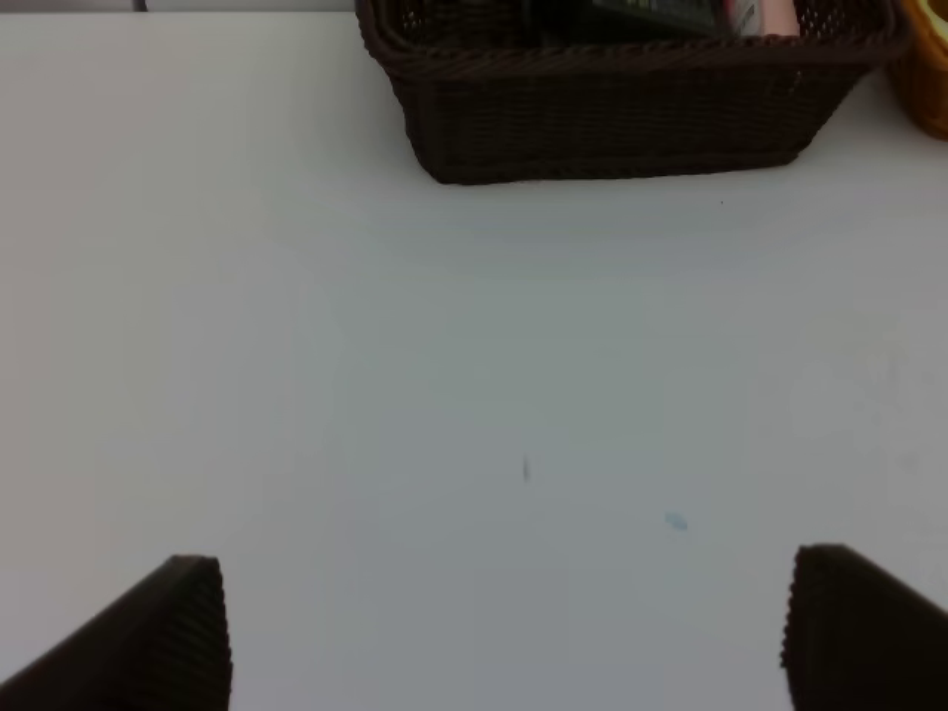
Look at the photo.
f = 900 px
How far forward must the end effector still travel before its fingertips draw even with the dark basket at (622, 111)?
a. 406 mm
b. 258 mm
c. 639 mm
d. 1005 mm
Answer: a.
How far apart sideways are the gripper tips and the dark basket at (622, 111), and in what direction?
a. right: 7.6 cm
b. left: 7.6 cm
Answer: a.
